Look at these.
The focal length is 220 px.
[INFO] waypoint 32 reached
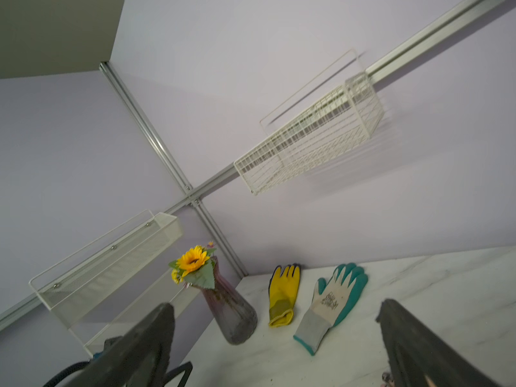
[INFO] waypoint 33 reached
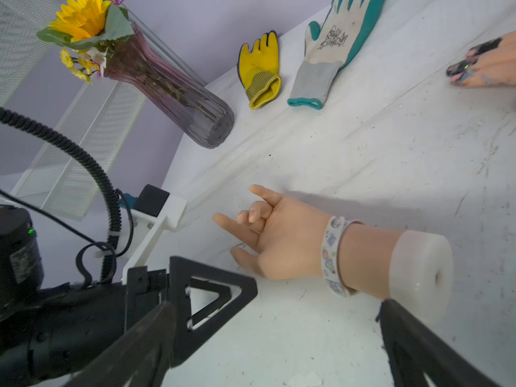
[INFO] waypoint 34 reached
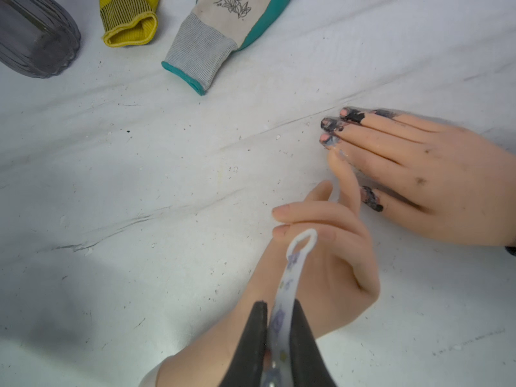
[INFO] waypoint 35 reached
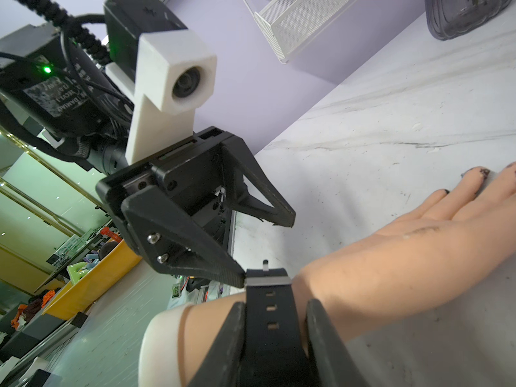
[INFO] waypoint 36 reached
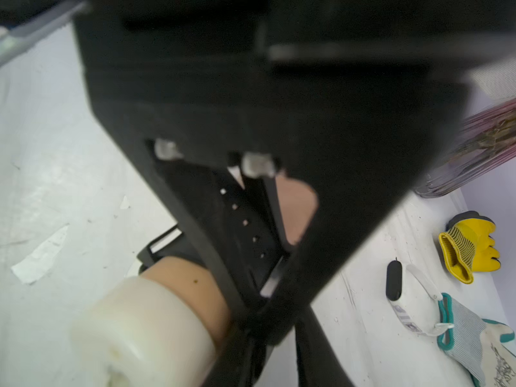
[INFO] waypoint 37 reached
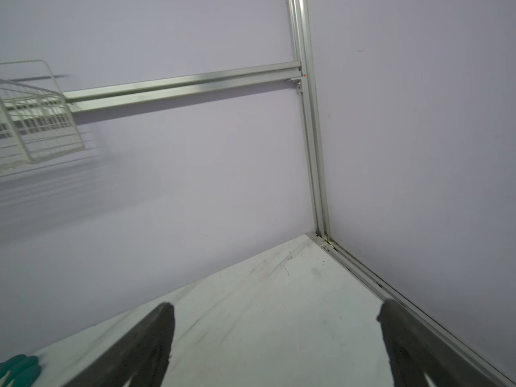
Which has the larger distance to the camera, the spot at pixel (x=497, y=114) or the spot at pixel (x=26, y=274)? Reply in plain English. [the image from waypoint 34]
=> The spot at pixel (x=26, y=274) is the farther one.
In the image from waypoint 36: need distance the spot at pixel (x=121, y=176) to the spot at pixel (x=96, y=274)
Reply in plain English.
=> Looks like 2.4 inches.
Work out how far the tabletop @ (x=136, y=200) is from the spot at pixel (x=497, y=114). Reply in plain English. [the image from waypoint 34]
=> Looks like 14.4 inches.
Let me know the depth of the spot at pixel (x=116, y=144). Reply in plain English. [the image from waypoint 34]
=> Estimated at 10.8 inches.
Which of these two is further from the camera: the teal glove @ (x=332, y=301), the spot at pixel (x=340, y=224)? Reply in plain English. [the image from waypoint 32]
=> the spot at pixel (x=340, y=224)
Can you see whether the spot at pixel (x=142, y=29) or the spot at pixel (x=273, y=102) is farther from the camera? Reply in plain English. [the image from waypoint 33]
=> That would be the spot at pixel (x=142, y=29).
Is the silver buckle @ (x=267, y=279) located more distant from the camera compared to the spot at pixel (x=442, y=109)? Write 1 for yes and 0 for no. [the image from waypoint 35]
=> 0
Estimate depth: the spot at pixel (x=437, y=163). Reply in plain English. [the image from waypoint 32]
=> Around 15.6 inches.
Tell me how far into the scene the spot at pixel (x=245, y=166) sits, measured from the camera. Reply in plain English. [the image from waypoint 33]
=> Maybe 15.0 inches.
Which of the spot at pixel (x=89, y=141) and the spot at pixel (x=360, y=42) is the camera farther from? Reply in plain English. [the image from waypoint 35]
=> I think the spot at pixel (x=360, y=42).
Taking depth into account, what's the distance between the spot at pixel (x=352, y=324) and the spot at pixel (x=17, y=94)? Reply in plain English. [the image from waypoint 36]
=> I'd say 12.2 inches.
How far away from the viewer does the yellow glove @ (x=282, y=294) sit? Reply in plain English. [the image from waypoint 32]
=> It's 24.6 inches away.
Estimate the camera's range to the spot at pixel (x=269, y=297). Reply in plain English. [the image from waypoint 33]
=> About 9.7 inches from the camera.
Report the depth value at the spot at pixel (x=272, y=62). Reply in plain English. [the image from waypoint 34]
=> It's 9.7 inches away.
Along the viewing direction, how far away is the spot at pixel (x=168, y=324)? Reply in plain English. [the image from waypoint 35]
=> About 4.2 inches from the camera.
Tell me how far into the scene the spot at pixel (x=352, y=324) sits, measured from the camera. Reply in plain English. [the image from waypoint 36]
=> The spot at pixel (x=352, y=324) sits about 8.1 inches away.
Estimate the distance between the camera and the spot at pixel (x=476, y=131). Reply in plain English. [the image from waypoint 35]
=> About 7.2 inches.
